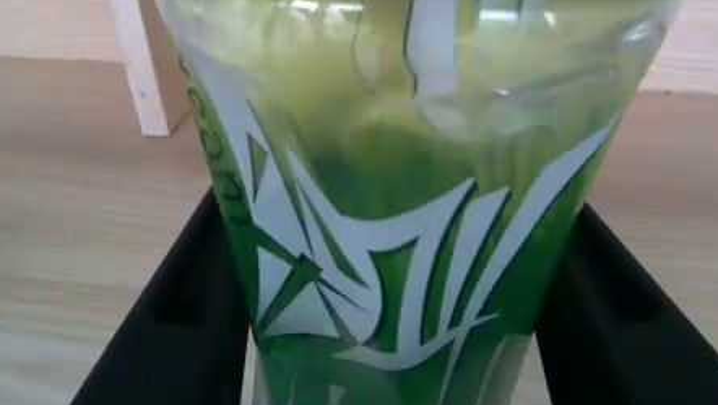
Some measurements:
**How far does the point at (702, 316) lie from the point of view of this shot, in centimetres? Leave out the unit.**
22.5

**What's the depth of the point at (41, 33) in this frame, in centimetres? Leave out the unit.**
41.2

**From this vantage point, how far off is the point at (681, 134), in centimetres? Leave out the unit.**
33.1

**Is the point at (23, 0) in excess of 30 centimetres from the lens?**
yes

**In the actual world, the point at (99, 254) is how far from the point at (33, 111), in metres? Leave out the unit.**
0.168

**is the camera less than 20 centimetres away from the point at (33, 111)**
no

